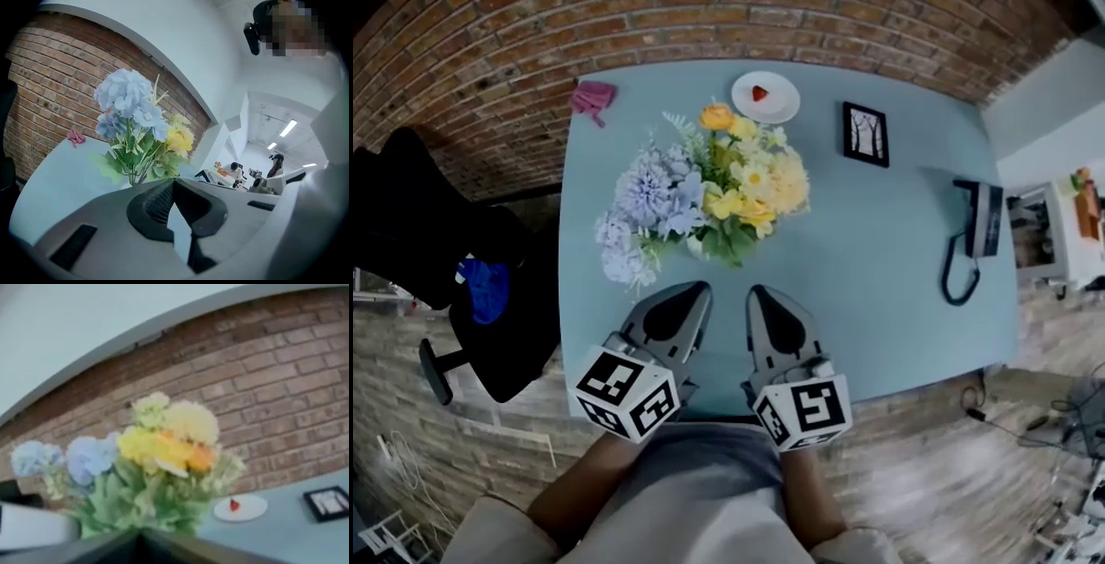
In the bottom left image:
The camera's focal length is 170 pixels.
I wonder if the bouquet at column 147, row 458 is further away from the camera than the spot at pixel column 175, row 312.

Nope

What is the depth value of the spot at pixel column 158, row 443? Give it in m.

0.172 m

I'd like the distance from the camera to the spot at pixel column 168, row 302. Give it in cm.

54.0 cm

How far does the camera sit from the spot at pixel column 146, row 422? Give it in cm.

19.4 cm

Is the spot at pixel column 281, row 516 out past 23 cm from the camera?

Yep

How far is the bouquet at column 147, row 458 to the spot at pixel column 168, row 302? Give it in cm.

58.1 cm

